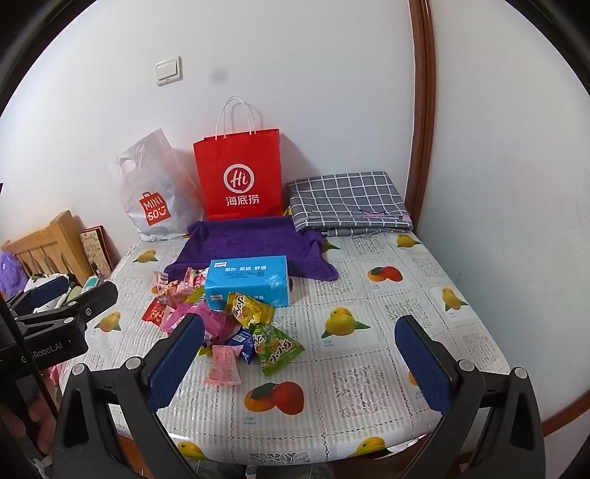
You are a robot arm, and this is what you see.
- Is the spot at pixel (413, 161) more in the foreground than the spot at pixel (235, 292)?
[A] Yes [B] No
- [B] No
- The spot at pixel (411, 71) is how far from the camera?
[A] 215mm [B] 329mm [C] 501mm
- [C] 501mm
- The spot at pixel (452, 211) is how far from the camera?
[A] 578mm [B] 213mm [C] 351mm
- [A] 578mm
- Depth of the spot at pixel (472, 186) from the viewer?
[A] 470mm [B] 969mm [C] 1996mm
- [A] 470mm
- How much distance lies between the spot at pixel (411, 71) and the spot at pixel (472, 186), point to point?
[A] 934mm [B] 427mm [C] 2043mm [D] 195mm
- [B] 427mm
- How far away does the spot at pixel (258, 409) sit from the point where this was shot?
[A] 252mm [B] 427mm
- [A] 252mm
